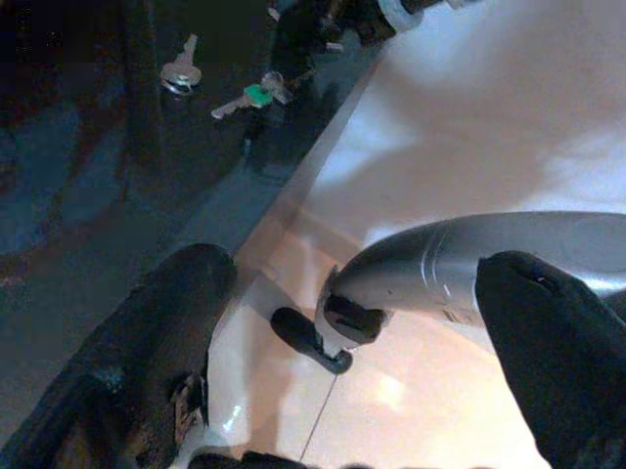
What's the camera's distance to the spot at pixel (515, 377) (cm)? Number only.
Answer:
8.4
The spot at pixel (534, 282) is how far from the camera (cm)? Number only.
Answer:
8.1
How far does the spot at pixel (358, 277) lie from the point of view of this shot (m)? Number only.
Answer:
0.462
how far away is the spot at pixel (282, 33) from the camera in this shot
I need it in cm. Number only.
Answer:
32.6
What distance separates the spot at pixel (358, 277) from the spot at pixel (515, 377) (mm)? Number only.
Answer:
378
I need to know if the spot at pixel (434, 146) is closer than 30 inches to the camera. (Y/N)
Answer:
Y.
